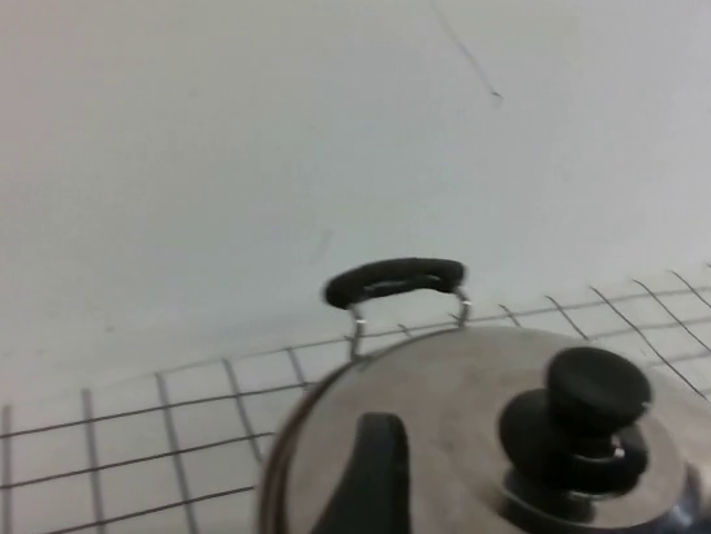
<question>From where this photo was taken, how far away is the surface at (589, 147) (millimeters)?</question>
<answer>Maybe 580 millimeters.</answer>
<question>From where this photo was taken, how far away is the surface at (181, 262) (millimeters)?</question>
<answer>Maybe 503 millimeters.</answer>
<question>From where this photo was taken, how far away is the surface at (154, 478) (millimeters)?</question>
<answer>Maybe 461 millimeters.</answer>
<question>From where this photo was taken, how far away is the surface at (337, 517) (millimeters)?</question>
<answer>Maybe 83 millimeters.</answer>
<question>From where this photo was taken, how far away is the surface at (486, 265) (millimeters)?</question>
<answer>Maybe 624 millimeters.</answer>
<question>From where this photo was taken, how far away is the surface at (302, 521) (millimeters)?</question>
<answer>Maybe 295 millimeters.</answer>
